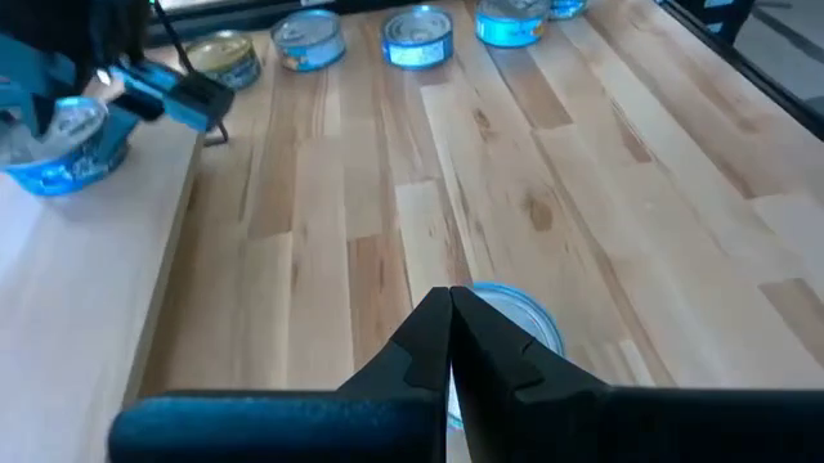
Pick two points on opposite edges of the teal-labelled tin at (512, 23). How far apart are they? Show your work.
Real size ≈ 7.6 cm
Opposite edges: (477, 23), (543, 23)
Apparent size = 543 - 477 = 66 px
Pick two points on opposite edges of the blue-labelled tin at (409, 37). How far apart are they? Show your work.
Real size ≈ 7.8 cm
Opposite edges: (383, 37), (452, 37)
Apparent size = 452 - 383 = 69 px
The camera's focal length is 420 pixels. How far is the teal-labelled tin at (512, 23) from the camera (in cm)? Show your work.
Depth = focal length × real size / apparent size = 420 × 7.6 / 66 = 48.4 cm
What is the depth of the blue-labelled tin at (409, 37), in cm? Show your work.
Depth = focal length × real size / apparent size = 420 × 7.8 / 69 = 47.5 cm
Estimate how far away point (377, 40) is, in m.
0.527
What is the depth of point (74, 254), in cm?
29.3
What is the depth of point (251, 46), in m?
0.489
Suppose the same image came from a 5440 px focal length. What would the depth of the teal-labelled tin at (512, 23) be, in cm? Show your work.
Depth = focal length × real size / apparent size = 5440 × 7.6 / 66 = 626.4 cm
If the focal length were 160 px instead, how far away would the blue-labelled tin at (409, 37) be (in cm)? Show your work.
Depth = focal length × real size / apparent size = 160 × 7.8 / 69 = 18.1 cm
